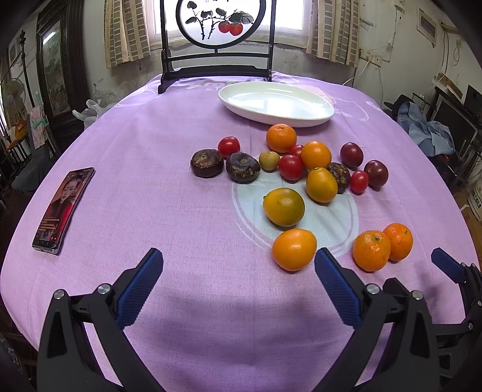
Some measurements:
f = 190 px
Query: What is the true 3D distance from the orange fruit at (x=294, y=249) to the white oval plate at (x=275, y=104)?
Result: 363 mm
Query: The orange fruit at (x=294, y=249): less than 300 mm from camera?
Result: Yes
Query: What's the additional depth of the white oval plate at (x=275, y=104) compared with the point at (x=162, y=223)?
Result: 203 mm
